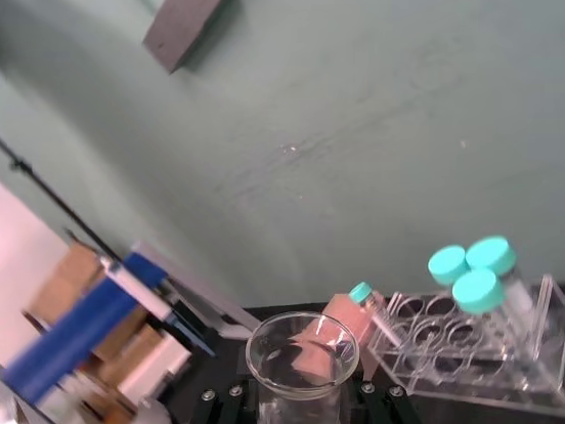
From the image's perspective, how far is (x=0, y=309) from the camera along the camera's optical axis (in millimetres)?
2018

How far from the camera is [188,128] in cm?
103.5

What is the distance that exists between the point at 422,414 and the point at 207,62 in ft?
2.453

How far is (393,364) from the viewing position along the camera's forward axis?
0.458 metres

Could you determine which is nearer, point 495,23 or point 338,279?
point 495,23

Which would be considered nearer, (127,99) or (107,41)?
(107,41)

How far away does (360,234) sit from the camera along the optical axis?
0.938 metres

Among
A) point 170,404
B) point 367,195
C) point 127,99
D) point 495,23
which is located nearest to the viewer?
point 495,23

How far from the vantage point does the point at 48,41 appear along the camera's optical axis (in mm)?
1134

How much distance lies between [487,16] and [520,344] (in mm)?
428

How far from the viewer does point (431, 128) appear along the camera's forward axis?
67.3 cm

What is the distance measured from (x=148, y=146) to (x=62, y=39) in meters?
0.367

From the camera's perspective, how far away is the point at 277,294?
53.88 inches

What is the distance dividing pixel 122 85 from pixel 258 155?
1.465 ft

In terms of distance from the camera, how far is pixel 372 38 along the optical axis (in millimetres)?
628

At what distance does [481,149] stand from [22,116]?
1.685m

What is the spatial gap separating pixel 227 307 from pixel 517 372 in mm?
461

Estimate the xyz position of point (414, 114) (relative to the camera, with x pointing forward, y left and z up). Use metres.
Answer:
(0.672, -0.217, 0.162)

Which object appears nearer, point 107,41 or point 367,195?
point 367,195

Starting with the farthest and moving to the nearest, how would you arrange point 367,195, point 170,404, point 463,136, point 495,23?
point 367,195, point 170,404, point 463,136, point 495,23

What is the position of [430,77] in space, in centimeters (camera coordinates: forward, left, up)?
(61.9, -22.5, 20.5)

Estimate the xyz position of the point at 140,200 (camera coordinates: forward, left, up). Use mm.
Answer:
(1475, 525, 44)

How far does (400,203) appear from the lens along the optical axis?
0.814 m
